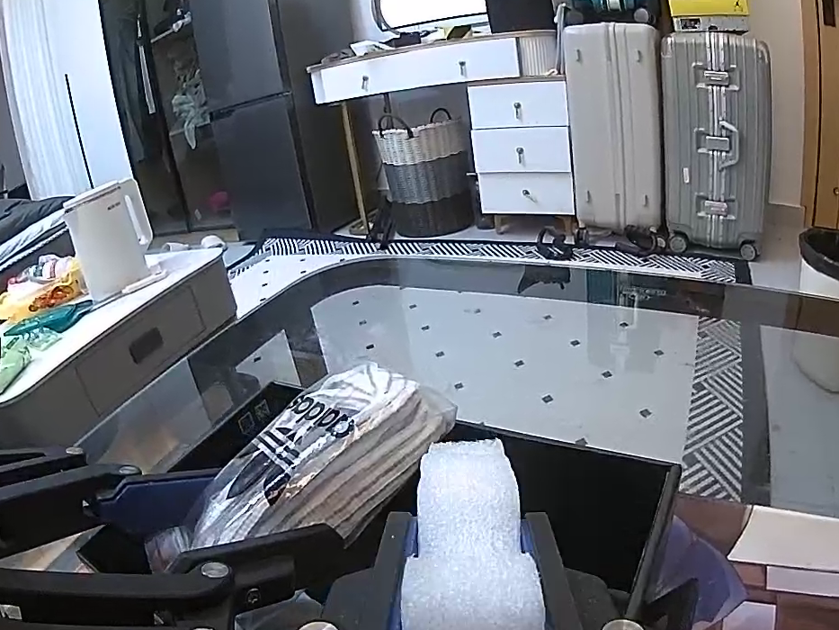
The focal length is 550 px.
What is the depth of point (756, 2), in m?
1.45
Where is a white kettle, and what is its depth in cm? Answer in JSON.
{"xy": [107, 220], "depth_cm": 88.8}
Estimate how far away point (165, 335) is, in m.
0.94
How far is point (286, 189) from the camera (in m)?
2.13
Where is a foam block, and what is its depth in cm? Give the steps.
Location: (472, 603)
Edges: (401, 592), (541, 590)
Span in pixels = √((541 - 401)² + (592 - 590)²) = 140 px
True span ≈ 2.3 cm
Distance from the camera = focal length × true span / span in pixels = 550 × 2.3 / 140 = 9.0 cm
